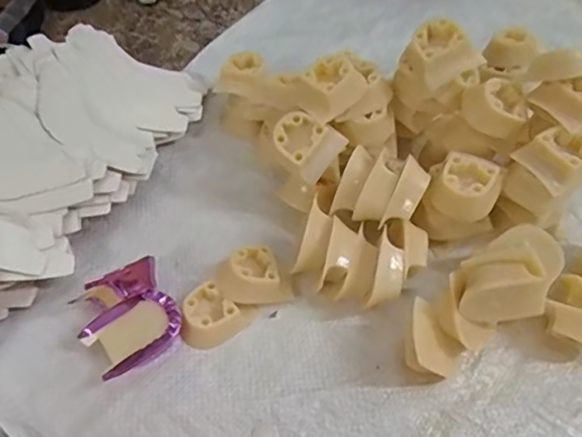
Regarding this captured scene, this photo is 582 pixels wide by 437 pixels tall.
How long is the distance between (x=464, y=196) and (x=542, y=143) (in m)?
0.055

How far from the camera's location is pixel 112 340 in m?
0.328

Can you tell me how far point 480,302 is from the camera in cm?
30.1

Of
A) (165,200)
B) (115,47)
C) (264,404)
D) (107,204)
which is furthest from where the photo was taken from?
(115,47)

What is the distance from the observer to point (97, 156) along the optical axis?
1.208ft

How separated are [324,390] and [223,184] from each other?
0.172 m

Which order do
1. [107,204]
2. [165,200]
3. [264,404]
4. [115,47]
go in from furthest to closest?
1. [115,47]
2. [165,200]
3. [107,204]
4. [264,404]

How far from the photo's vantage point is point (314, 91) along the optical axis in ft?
1.155

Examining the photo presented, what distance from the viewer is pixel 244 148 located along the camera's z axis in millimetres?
427

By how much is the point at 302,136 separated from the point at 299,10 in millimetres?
232

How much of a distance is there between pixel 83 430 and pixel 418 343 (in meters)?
0.194

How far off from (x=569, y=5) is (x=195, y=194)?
1.312 ft

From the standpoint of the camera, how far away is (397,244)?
327mm

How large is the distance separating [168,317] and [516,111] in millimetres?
253

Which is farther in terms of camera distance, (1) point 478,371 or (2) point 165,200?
(2) point 165,200

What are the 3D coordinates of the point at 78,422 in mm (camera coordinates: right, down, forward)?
(-120, 116, 312)

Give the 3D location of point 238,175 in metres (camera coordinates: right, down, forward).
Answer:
(-0.040, -0.033, 0.416)

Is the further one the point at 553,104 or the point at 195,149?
the point at 195,149

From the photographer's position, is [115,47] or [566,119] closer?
[566,119]

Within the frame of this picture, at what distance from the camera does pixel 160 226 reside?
1.268 feet

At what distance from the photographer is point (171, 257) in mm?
375

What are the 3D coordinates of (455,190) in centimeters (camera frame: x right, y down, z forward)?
(9.9, -1.7, 33.2)

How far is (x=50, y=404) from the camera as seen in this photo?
0.316 meters
